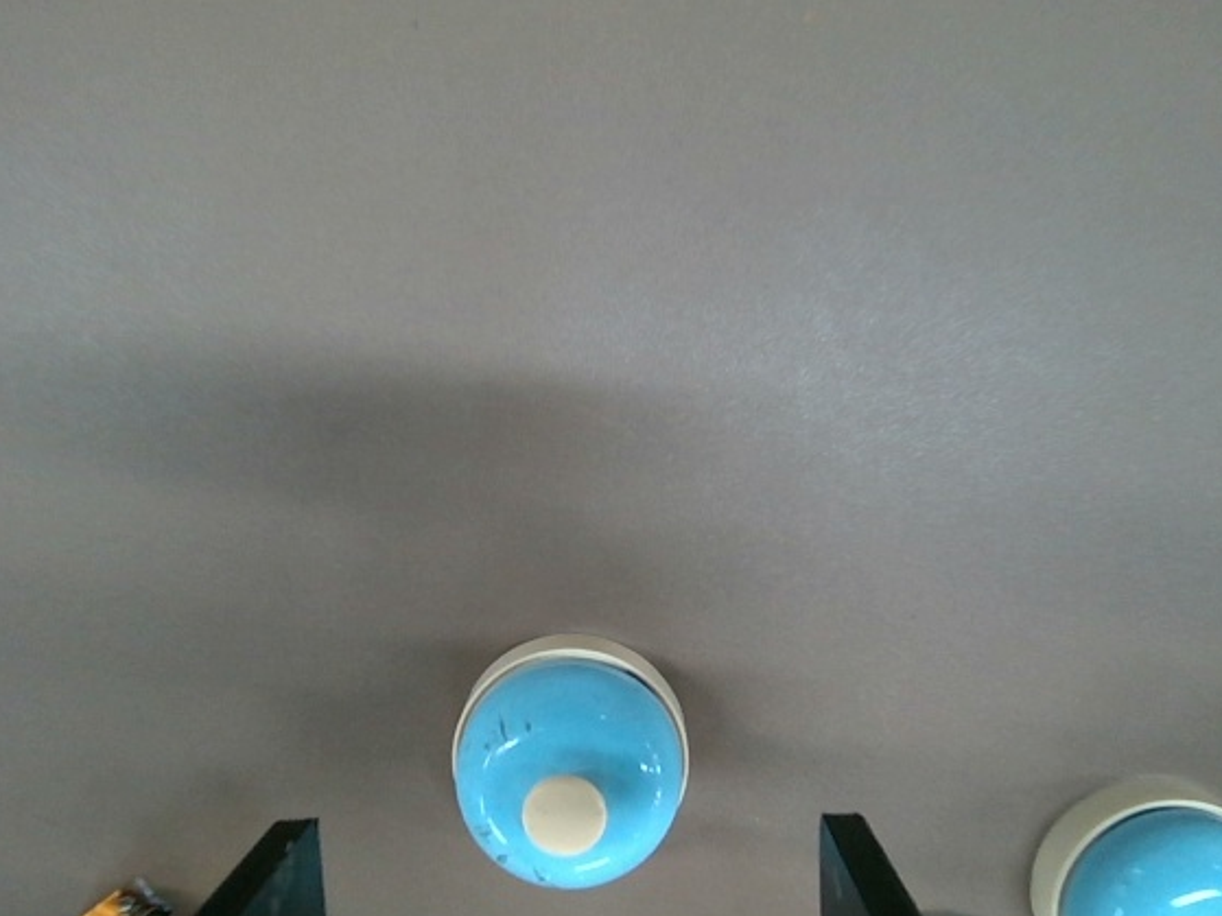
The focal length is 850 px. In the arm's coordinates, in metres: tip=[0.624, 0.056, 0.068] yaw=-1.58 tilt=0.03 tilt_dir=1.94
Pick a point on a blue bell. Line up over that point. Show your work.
Blue bell: pixel (571, 761)
Going straight down, the gripper lands at: (584, 750)
Gap right in the picture ≈ -0.003 m
Gap up in the picture ≈ -0.002 m
Picture right, in the arm's axes = (cos(yaw), sin(yaw)) = (cos(-1.58), sin(-1.58)) = (-0.009, -1.000)
Picture up, in the arm's axes = (-sin(yaw), cos(yaw)) = (1.000, -0.009)
Move = gap right * picture right + gap up * picture up = -0.003 * (-0.009, -1.000) + (-0.002) * (1.000, -0.009) = (-0.002, 0.003) m
Goal = tip + move = (0.624, 0.056) + (-0.002, 0.003) = (0.622, 0.059) m
Length of the move = sqrt((-0.002)^2 + 0.003^2) = 0.004 m
Lined up already (within 0.02 m)? 0.004 < 0.02, so yes
